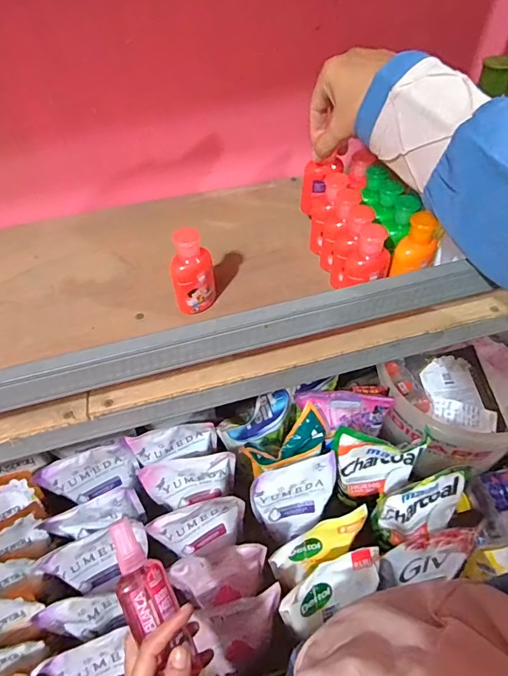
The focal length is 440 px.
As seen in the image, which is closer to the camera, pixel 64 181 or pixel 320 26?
pixel 320 26

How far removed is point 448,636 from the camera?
0.249 meters

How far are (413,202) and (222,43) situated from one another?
0.901 feet

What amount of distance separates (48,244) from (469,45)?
22.65 inches

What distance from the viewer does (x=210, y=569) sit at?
558mm

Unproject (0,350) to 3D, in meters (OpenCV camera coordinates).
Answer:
(-0.251, 0.012, 0.431)

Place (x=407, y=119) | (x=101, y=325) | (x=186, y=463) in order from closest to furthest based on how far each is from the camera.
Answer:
(x=407, y=119)
(x=101, y=325)
(x=186, y=463)

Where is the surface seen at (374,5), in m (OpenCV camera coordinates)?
(0.134, -0.368, 0.482)

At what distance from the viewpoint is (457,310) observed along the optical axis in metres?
0.439

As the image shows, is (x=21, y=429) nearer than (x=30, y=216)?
Yes

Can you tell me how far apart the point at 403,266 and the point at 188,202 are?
298mm

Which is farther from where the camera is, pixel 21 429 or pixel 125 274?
pixel 125 274

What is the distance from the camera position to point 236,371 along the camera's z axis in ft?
1.303

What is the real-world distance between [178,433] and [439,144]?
512 mm

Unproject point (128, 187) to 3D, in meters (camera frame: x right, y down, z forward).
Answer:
(-0.159, -0.191, 0.554)

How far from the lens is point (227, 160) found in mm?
566

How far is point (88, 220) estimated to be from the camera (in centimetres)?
54.9

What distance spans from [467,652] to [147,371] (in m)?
0.267

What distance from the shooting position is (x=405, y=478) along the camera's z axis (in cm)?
64.0

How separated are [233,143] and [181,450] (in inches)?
17.84

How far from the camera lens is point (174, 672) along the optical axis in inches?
13.04

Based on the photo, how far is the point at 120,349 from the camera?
1.073 ft

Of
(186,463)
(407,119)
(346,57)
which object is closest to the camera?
(407,119)
